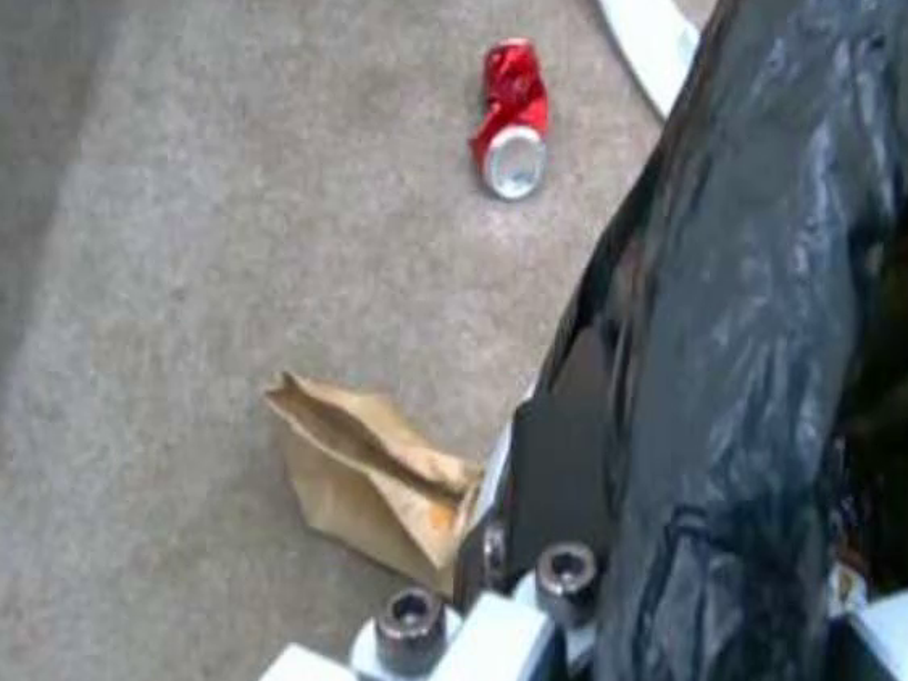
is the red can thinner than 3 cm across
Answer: no
